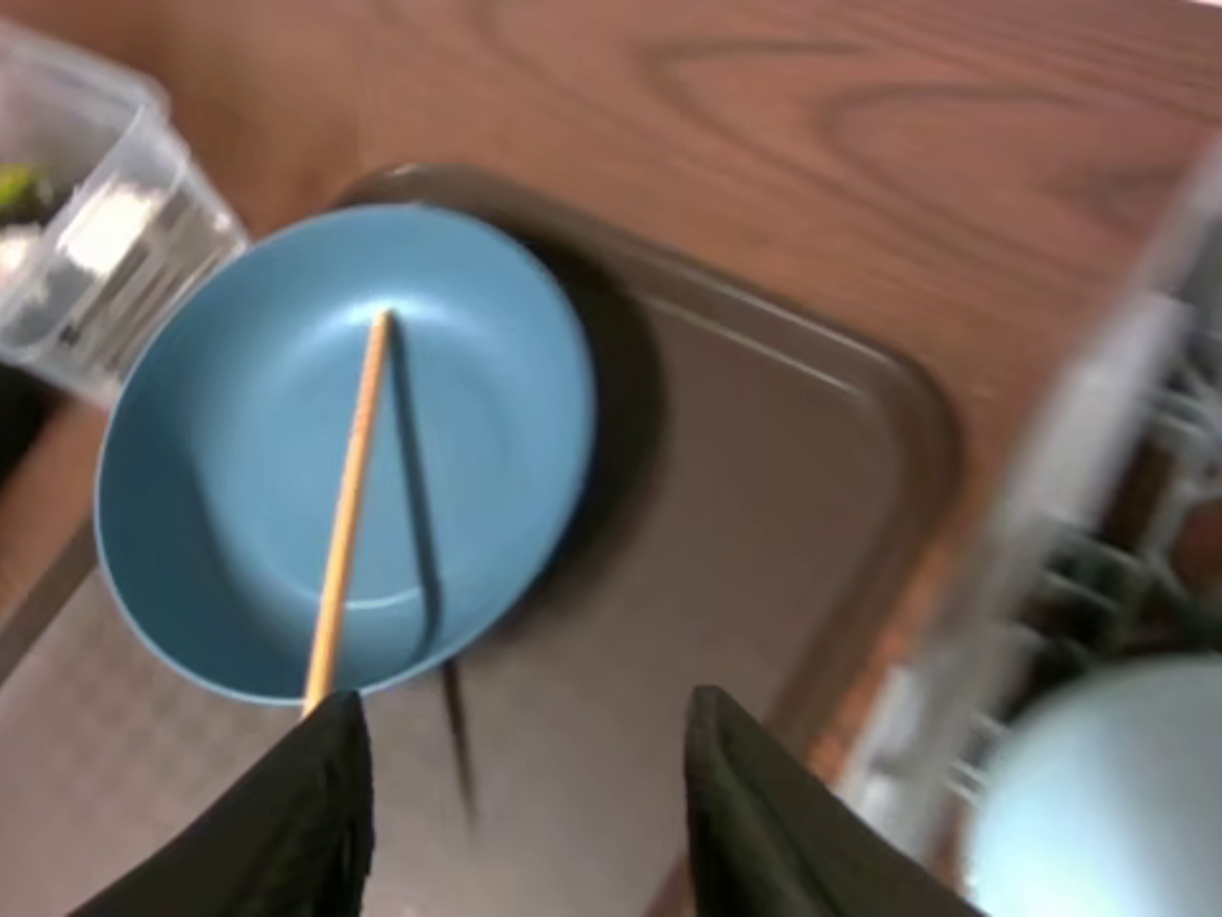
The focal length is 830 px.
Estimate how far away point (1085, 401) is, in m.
0.202
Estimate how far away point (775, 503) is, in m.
0.305
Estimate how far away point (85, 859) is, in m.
0.323
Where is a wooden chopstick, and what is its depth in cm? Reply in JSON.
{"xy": [350, 500], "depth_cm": 32.0}
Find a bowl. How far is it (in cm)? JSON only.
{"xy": [225, 441], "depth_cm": 36.6}
